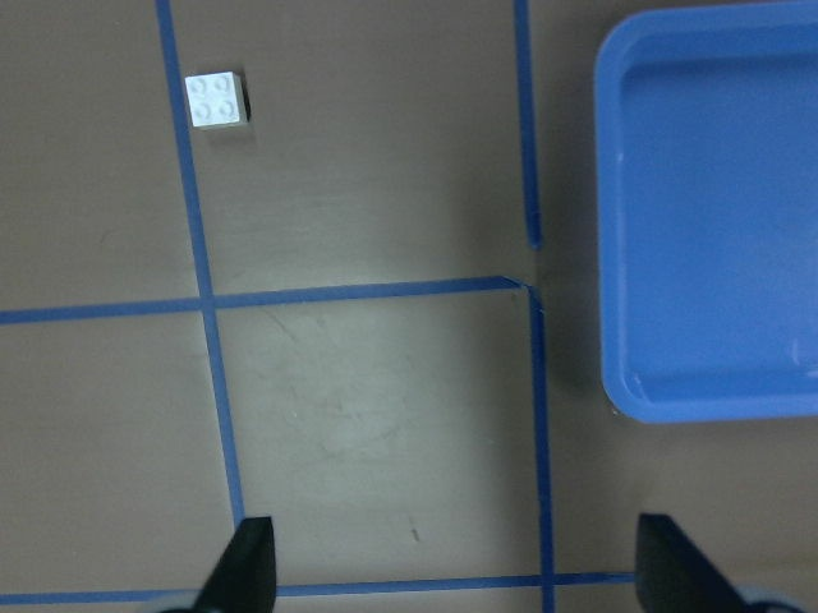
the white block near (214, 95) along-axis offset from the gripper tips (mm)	249
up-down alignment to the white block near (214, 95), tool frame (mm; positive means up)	171
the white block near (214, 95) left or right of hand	left
